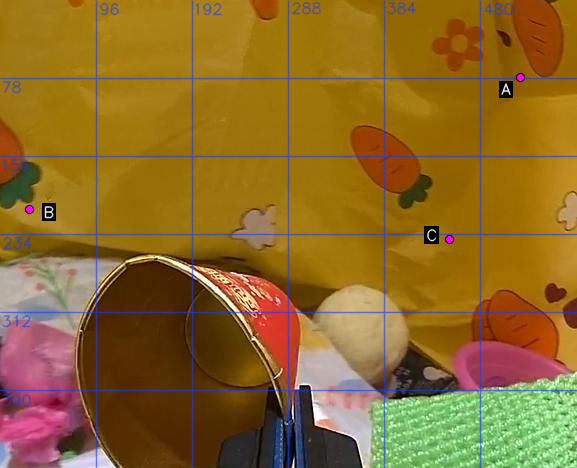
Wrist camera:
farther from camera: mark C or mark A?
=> mark C
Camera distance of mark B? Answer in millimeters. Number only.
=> 442
